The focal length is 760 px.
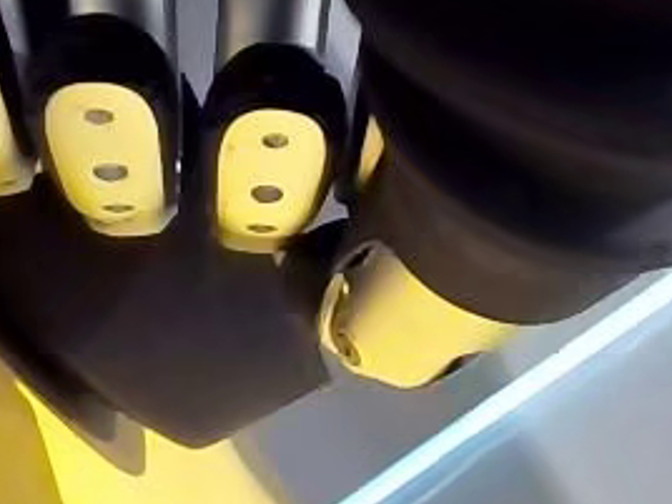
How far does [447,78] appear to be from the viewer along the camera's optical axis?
0.06 metres

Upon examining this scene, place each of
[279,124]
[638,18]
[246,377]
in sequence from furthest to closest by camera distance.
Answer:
[246,377] > [279,124] > [638,18]

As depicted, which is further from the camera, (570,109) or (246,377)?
(246,377)

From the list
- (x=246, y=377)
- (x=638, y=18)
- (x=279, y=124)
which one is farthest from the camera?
(x=246, y=377)

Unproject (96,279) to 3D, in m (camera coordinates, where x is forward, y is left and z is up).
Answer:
(0.137, 0.044, -0.005)

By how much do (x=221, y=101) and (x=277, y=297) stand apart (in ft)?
0.19

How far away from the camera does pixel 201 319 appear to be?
15.2 cm

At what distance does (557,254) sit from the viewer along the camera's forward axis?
8.2cm

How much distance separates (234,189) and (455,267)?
4.2cm

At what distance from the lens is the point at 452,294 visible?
0.10 metres

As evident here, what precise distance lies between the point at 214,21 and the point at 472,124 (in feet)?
0.18

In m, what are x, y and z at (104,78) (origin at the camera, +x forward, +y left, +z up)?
(0.096, 0.030, 0.022)

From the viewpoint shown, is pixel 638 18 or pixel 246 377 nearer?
pixel 638 18

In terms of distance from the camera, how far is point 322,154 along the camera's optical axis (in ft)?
0.38

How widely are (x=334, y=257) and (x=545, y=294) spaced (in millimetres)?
50

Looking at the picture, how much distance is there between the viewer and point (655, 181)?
0.07m

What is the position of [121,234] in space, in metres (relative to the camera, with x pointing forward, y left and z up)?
(0.128, 0.037, 0.003)

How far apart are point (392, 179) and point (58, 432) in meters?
0.06

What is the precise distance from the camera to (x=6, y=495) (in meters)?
0.08

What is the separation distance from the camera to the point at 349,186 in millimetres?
124

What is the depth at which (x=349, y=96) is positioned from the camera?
114 mm

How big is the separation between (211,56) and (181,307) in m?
0.05

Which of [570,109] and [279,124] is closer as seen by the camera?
[570,109]
